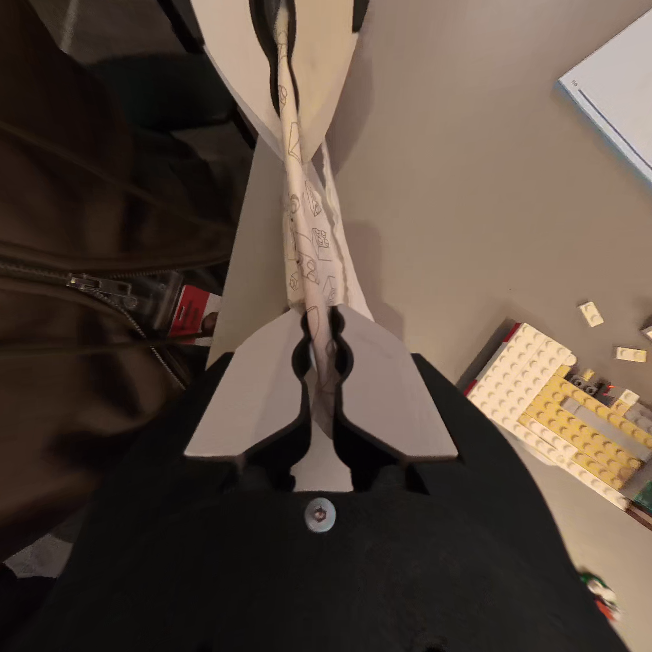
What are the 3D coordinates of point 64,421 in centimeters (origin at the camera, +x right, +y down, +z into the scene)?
(-16.6, 6.1, 17.4)

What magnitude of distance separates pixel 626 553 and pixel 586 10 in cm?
37.9

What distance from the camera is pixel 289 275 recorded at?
14.0 centimetres

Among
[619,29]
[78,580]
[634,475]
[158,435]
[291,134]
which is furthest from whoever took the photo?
[619,29]

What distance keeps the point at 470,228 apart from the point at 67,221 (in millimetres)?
267

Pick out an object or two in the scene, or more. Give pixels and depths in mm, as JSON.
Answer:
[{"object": "pale blue-edged booklet", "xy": [617, 106], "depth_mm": 187}]

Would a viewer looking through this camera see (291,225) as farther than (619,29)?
No

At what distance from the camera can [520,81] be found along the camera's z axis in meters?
0.200

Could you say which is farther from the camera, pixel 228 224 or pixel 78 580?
pixel 228 224

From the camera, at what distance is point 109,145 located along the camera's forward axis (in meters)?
0.191

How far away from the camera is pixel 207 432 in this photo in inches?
2.70

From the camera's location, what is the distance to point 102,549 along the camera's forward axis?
49 mm

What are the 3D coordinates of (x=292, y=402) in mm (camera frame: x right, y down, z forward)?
(-10, 22, 77)

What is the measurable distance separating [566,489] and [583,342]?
4.10 inches

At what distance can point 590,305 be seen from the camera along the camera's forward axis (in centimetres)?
18.9

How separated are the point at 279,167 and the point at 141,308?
0.159m

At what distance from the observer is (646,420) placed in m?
0.173

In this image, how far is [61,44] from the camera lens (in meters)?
1.173
